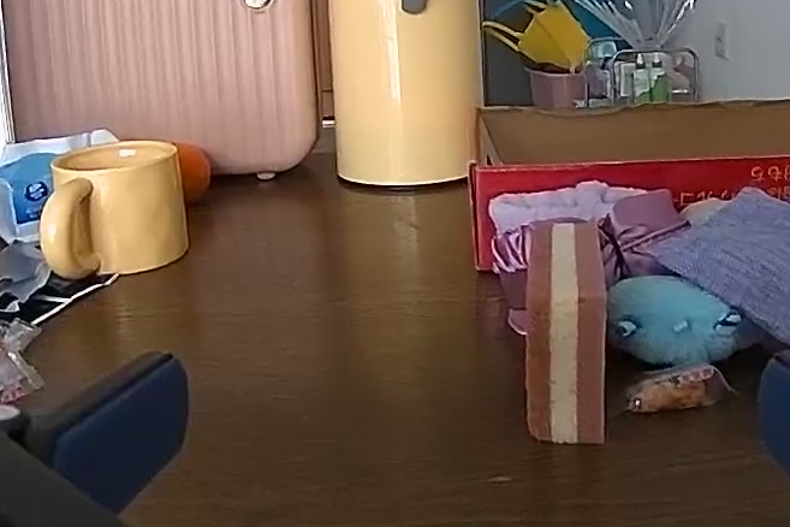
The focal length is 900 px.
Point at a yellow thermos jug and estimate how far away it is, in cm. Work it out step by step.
Position in the image: (405, 13)
Opposite edges: (330, 13), (479, 9)
Apparent size = sqrt((479 - 330)^2 + (13 - 9)^2) = 149 px
Physical size ≈ 13.3 cm
Distance from the camera = focal length * physical size / apparent size = 900 * 13.3 / 149 = 80.3 cm
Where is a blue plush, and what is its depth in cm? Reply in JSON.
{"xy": [665, 323], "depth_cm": 41.4}
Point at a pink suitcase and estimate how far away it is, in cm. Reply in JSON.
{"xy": [165, 30], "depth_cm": 78.4}
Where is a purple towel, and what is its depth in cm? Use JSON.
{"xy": [766, 258], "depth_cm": 42.2}
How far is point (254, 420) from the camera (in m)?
0.390
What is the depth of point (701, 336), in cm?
40.9
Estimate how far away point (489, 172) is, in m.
0.557
